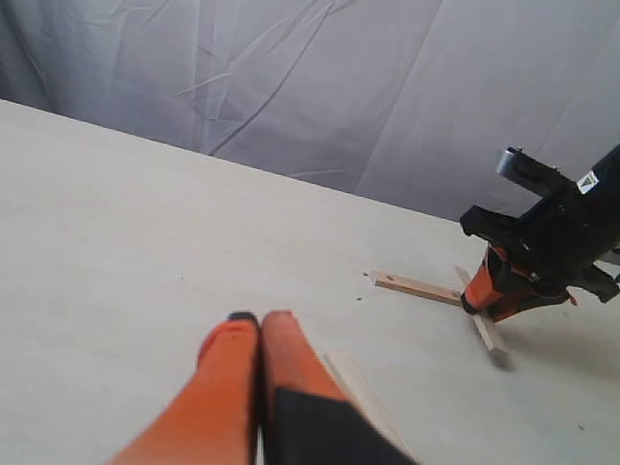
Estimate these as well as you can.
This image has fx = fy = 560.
The remaining forward travel before the fingers are even with the plain stick at 361,393 is 0.241 meters.
To bring the tool in line with the plain stick at 361,393, nudge it right.
In gripper coordinates, the vertical delta from the gripper's pointing axis to the plain stick at 361,393 is 0.207 meters down.
